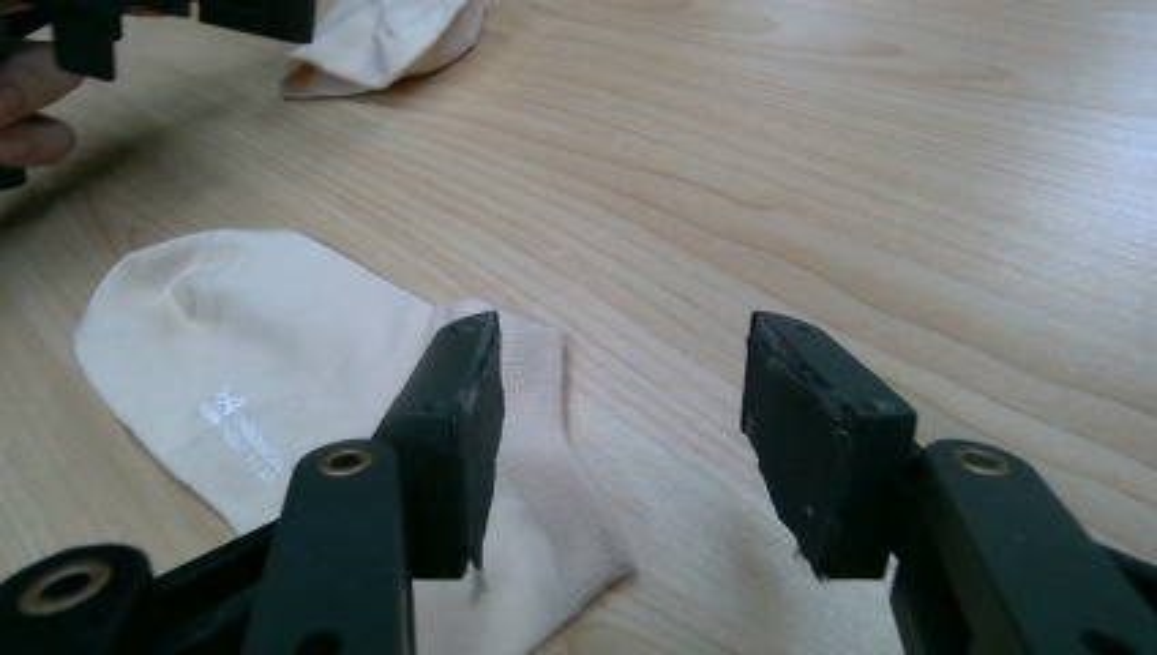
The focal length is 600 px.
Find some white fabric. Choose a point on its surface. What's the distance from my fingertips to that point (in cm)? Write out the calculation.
Where the fingertips would meet: pixel (624, 361), depth ≈ 11.2 cm
White fabric: pixel (383, 39), depth ≈ 24.6 cm
Forward = object depth − fingertip depth = 24.6 − 11.2 = 13.4 cm
Right of the fingertips ≈ -9.0 cm
Down from the fingertips ≈ -12.6 cm
Total distance = √(forward² + right² + down²) = √(13.4² + (-9.0)² + (-12.6)²) = 20.5 cm
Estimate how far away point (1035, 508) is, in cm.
6.0
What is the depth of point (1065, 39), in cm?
20.6
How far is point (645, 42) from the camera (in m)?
0.249
